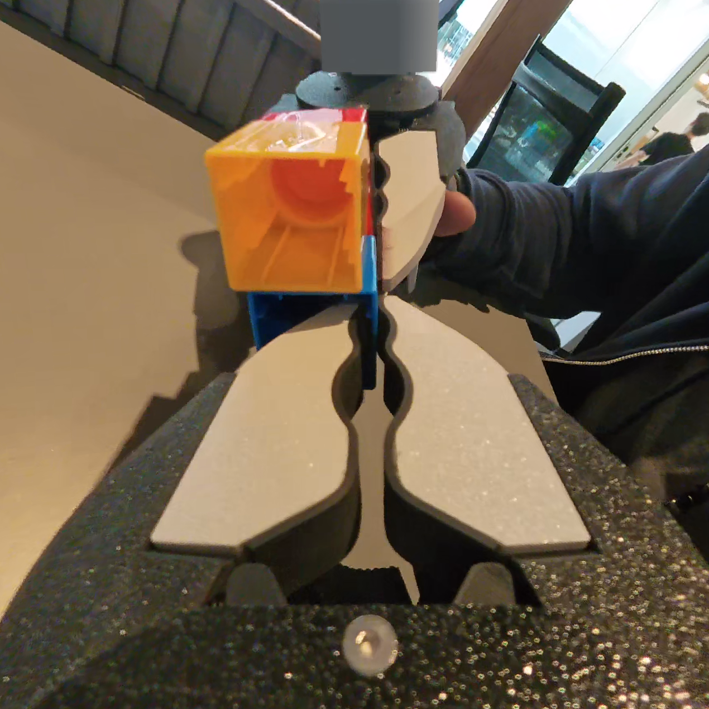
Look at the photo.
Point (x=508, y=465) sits 7.4 centimetres from the camera.
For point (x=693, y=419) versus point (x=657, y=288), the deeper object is point (x=657, y=288).
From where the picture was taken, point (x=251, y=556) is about 6.4 centimetres away.
